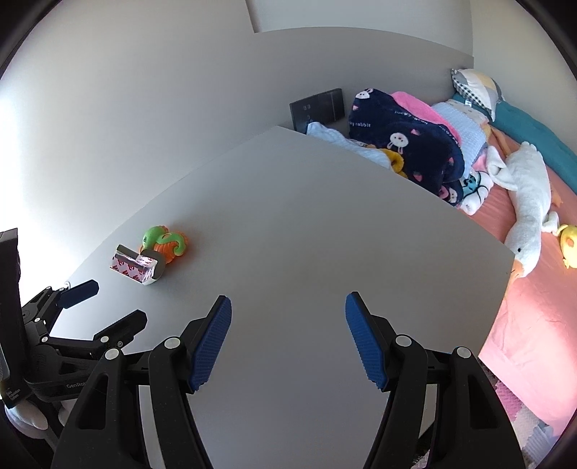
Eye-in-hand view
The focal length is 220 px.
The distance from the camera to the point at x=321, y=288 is 20.3 centimetres.
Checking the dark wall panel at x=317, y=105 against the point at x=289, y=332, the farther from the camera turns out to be the dark wall panel at x=317, y=105.
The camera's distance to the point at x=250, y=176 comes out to 33.2 centimetres.
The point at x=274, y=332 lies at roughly 18.5 centimetres from the camera.
